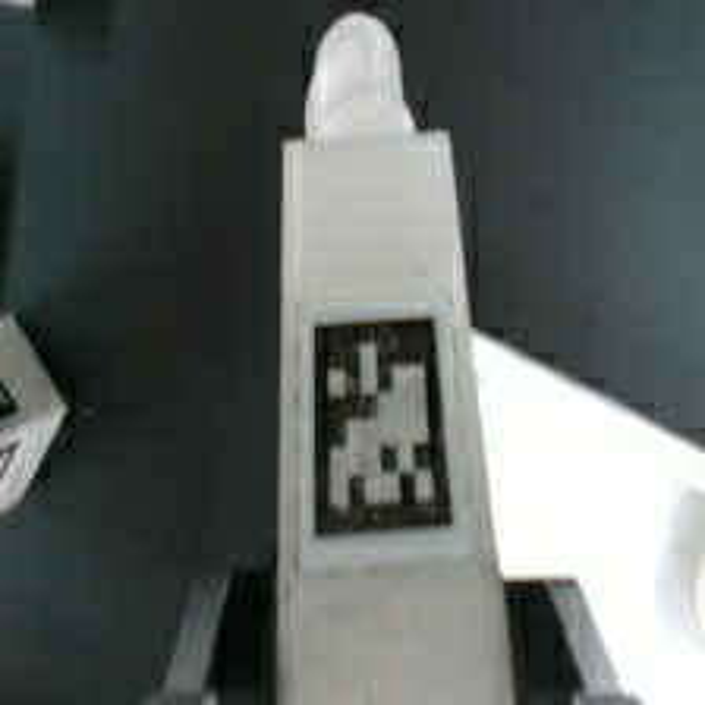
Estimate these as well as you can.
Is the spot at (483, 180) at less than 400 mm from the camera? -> Yes.
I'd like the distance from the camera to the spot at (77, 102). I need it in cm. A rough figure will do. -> 19 cm.
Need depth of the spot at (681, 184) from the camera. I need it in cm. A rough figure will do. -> 18 cm.
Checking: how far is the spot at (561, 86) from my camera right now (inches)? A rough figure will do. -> 7 in.
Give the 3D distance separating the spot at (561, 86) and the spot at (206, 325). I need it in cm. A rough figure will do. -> 14 cm.
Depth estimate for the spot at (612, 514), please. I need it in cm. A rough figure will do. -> 19 cm.
